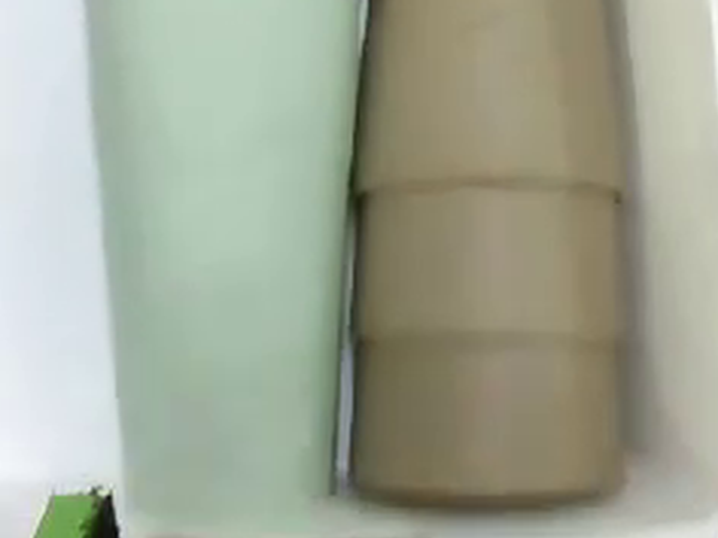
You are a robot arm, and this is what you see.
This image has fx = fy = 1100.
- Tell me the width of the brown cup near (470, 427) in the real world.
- About 1.6 inches.
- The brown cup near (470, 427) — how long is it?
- About 2.8 inches.
